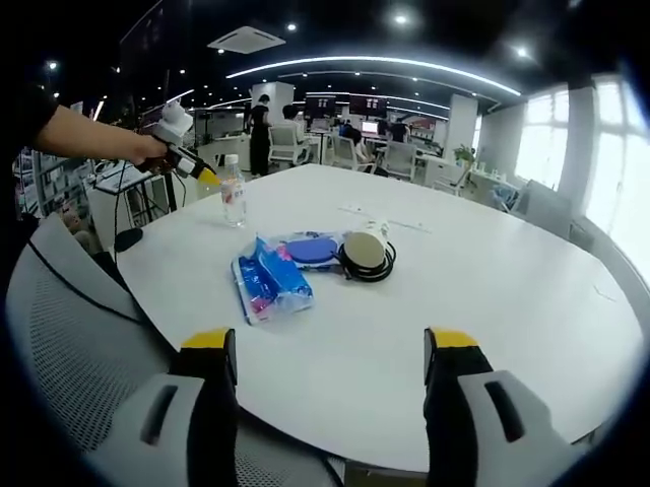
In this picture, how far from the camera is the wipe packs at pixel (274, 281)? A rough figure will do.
The depth is 0.3 m.
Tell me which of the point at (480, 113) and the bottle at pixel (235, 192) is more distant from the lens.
The point at (480, 113) is the more distant one.
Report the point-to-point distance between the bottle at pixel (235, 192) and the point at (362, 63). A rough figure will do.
~5.4 m
